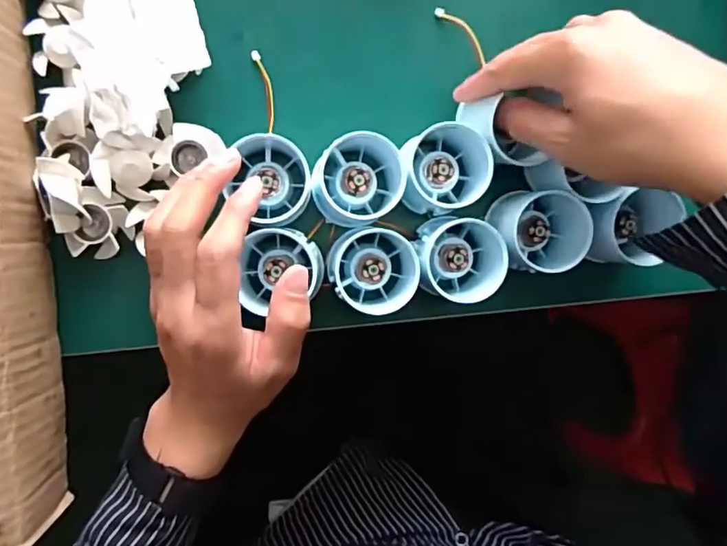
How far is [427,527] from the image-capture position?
0.503m

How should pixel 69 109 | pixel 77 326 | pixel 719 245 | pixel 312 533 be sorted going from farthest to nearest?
pixel 312 533 > pixel 77 326 > pixel 69 109 > pixel 719 245

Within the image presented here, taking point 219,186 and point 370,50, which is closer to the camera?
point 219,186

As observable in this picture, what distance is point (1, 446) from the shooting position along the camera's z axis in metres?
0.300

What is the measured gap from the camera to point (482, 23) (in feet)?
1.226

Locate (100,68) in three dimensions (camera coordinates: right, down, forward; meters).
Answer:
(-0.151, -0.117, 0.317)

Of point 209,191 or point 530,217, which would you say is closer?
point 209,191

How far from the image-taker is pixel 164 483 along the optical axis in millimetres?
336

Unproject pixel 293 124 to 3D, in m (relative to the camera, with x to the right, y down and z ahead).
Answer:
(-0.047, -0.099, 0.369)

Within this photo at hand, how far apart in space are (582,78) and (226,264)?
19.7 centimetres

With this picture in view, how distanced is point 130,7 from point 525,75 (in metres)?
0.231

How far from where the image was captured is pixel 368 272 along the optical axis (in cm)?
35.0

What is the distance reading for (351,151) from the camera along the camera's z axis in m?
0.366

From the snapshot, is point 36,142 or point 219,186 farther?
point 36,142

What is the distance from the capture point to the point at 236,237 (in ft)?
0.943

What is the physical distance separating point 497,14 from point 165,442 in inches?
13.96

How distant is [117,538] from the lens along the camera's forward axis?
1.097ft

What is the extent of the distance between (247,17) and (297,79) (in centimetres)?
4.9

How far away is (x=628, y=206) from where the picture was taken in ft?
1.226

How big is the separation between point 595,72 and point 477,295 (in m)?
0.141

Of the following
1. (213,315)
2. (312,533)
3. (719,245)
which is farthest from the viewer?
(312,533)

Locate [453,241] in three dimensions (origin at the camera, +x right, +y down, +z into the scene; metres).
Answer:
(0.060, -0.021, 0.367)

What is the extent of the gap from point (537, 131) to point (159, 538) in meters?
0.327
